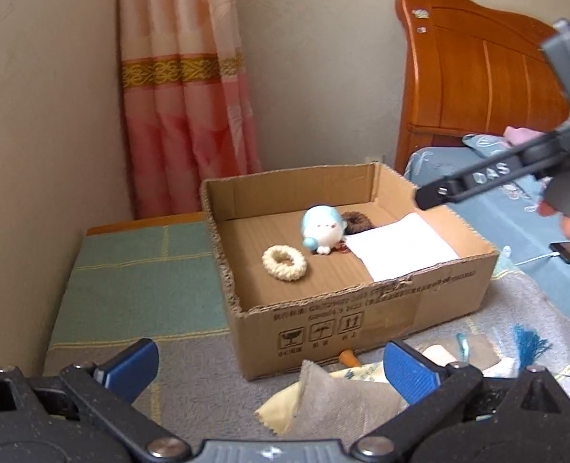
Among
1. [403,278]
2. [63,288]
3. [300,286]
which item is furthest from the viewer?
[63,288]

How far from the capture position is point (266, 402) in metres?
0.23

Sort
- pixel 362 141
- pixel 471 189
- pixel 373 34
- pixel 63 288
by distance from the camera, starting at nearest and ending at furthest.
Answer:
1. pixel 471 189
2. pixel 63 288
3. pixel 373 34
4. pixel 362 141

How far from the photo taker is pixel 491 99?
1.16m

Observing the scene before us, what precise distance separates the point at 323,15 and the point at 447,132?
608mm

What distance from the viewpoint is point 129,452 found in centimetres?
5.3

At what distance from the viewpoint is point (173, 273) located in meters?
0.38

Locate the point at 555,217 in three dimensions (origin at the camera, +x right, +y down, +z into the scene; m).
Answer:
(0.755, -0.054, 0.780)

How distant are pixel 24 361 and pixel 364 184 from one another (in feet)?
1.53

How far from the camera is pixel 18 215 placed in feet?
0.89

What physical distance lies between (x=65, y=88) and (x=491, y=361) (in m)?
0.59

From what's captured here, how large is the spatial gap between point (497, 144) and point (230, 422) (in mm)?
1228

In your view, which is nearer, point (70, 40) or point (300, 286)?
point (300, 286)

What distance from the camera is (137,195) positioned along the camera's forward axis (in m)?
0.81

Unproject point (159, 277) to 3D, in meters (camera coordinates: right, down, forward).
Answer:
(-0.137, 0.049, 0.370)

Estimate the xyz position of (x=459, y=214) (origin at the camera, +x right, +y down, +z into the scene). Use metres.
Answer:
(0.508, -0.057, 0.947)

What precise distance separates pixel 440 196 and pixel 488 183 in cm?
3.8

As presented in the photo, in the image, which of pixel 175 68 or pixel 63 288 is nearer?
pixel 63 288

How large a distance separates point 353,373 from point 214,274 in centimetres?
19.0

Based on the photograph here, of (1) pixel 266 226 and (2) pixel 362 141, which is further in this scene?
(2) pixel 362 141

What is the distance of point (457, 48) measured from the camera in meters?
1.08

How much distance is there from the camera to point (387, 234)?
15.60 inches

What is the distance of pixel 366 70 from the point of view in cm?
121.0
